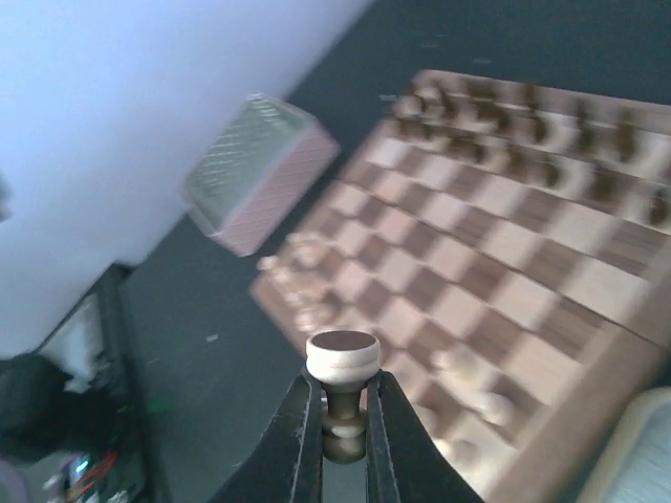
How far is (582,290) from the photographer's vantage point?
0.777 ft

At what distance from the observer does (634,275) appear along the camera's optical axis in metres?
0.225

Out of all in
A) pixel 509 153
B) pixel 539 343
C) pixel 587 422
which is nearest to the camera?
pixel 587 422

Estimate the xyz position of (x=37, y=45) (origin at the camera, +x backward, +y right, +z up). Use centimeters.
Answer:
(-50.5, -36.6, 25.8)

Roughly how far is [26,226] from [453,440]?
0.653 m

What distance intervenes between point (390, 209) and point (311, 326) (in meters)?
0.119

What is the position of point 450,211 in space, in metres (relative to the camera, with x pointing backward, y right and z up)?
(-0.315, 0.091, 0.032)

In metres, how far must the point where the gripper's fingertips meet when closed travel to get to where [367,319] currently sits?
0.222

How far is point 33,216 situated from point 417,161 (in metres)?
0.570

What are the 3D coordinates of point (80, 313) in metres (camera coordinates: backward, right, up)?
(-0.654, -0.404, -0.098)

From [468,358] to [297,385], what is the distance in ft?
0.661

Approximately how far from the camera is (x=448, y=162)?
0.340m

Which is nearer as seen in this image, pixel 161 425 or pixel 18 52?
pixel 161 425

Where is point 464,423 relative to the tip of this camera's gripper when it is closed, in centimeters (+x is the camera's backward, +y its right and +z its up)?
(-14.5, 7.6, -6.8)

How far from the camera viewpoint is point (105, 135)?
1.939 ft

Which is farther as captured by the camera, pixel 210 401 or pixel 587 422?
pixel 210 401

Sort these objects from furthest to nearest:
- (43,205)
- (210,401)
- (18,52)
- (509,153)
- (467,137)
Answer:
(43,205), (18,52), (210,401), (467,137), (509,153)

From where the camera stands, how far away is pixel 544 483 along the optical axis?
0.206 metres

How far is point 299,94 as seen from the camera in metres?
0.595

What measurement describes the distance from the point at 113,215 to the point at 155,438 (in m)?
0.379

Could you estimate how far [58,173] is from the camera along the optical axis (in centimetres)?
58.6

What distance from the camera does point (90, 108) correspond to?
56.5 centimetres

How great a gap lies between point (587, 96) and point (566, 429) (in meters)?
0.234

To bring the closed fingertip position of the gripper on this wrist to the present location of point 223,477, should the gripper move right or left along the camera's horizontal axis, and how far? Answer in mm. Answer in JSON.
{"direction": "left", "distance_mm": 96}

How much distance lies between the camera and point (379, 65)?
0.510 meters

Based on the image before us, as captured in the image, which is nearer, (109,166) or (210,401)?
(210,401)

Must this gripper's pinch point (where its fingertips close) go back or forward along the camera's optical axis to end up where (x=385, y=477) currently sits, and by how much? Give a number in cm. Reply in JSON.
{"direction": "back", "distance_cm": 3.7}
